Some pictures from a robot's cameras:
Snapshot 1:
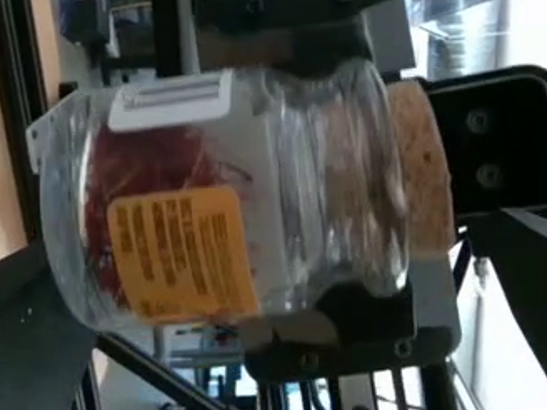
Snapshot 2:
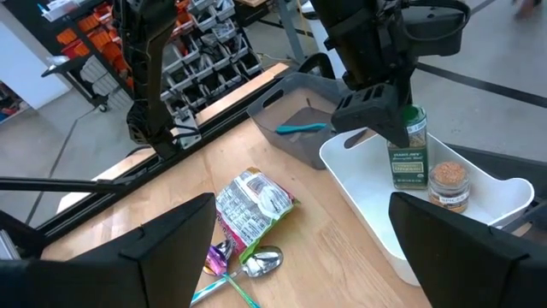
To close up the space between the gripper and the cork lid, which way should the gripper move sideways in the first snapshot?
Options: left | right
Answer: right
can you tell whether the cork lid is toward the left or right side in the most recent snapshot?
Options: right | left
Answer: right
